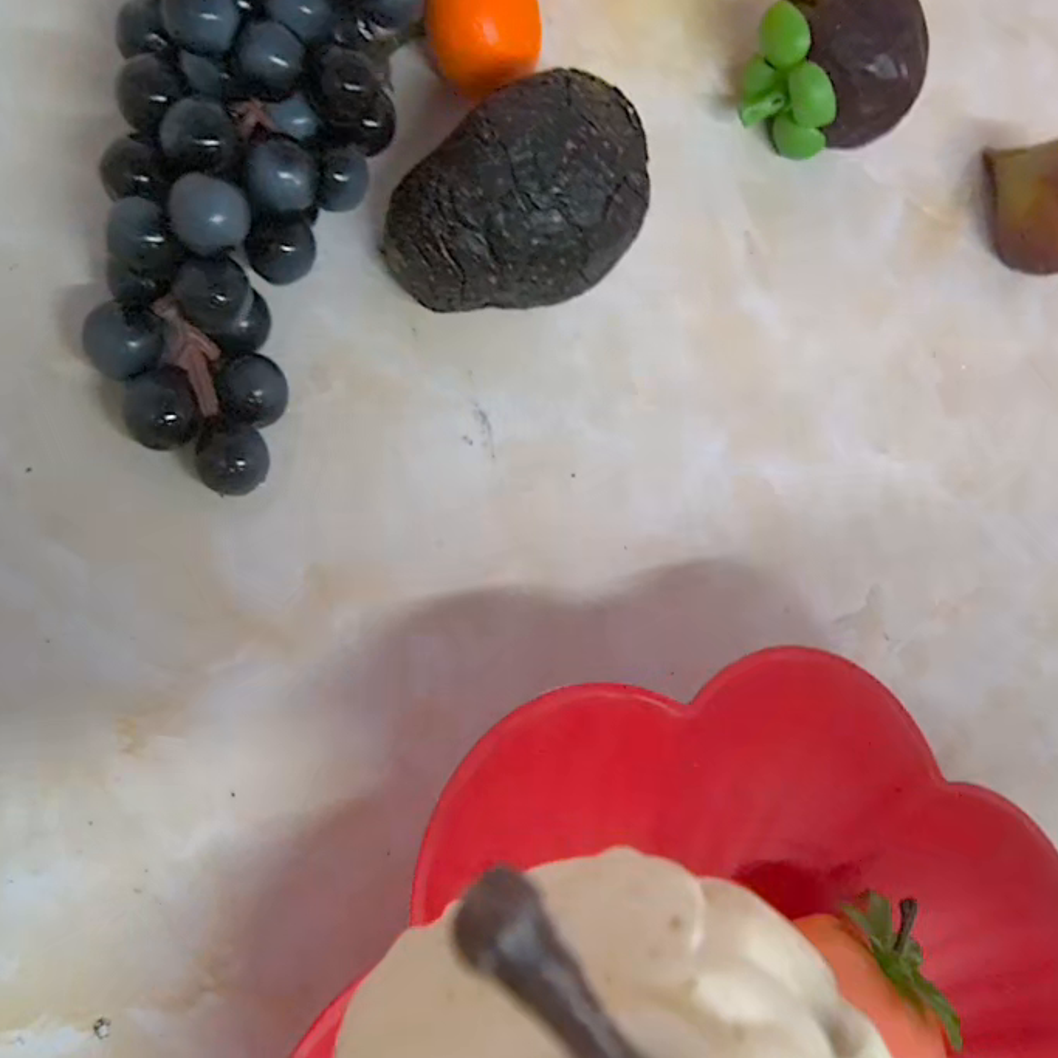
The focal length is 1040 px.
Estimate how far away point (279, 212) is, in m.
0.26
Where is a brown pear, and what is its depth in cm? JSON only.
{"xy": [1052, 183], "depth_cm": 41.9}
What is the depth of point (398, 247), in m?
0.29
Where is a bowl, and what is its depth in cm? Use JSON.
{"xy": [773, 783], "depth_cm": 29.6}
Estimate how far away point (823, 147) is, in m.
0.39
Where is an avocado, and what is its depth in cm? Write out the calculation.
Position in the image: (515, 216)
Edge pixels: (422, 305), (629, 104)
Span in pixels = √((629 − 422)² + (305 − 104)²) = 289 px
Physical span ≈ 7.9 cm
Distance = focal length × physical span ÷ span in pixels = 1040 × 7.9 ÷ 289 = 28.4 cm
